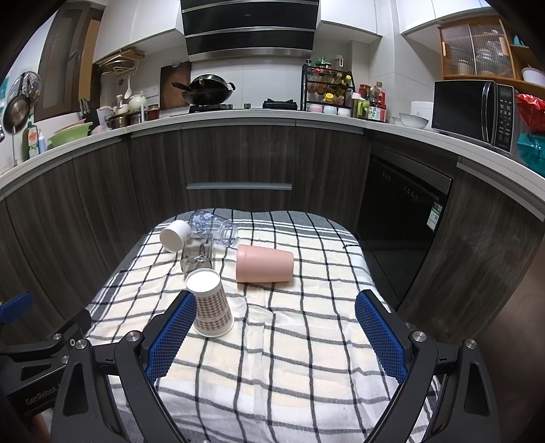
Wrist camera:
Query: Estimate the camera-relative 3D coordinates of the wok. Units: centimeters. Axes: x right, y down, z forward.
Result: [-38.0, -83.3, 94.5]
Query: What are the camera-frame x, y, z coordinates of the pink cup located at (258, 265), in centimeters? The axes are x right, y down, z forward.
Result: [-3.1, 5.6, 37.5]
